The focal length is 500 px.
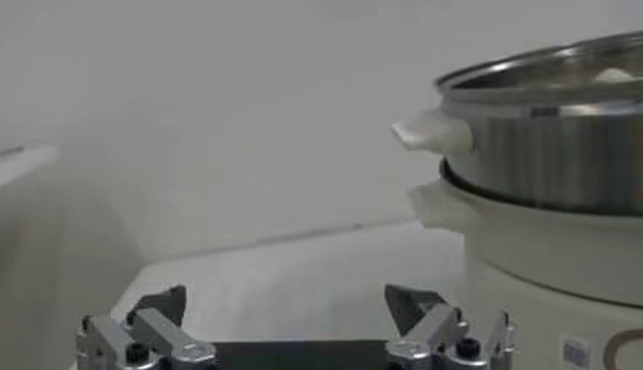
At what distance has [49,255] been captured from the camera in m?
0.739

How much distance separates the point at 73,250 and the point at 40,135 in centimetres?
18.5

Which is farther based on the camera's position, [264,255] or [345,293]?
[264,255]

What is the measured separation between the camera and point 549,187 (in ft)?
1.007

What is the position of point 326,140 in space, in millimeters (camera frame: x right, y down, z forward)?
(5, -63, 710)

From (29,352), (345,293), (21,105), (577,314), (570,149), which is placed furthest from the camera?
(29,352)

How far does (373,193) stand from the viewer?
73.4cm

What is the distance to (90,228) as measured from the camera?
28.75 inches

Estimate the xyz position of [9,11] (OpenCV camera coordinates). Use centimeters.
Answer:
(-43.8, -24.5, 64.6)

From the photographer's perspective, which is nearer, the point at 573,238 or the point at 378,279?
the point at 573,238

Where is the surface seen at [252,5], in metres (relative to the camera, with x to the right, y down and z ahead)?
(-0.093, -0.241, 0.659)

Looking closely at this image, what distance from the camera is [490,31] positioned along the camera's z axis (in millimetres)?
679

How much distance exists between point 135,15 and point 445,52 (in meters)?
0.423

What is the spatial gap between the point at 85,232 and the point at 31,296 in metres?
0.152

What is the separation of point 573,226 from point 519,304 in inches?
2.93

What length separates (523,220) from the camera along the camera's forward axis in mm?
327

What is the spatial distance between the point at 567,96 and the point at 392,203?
1.528 ft

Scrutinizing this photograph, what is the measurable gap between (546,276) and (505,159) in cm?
7.7

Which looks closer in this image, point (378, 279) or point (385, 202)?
point (378, 279)

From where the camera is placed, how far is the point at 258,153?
71.2cm

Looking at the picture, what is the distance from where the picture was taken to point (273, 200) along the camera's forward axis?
731mm

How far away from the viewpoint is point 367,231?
2.378 feet

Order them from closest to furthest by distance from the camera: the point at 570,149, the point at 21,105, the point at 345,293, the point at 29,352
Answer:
the point at 570,149 → the point at 345,293 → the point at 21,105 → the point at 29,352
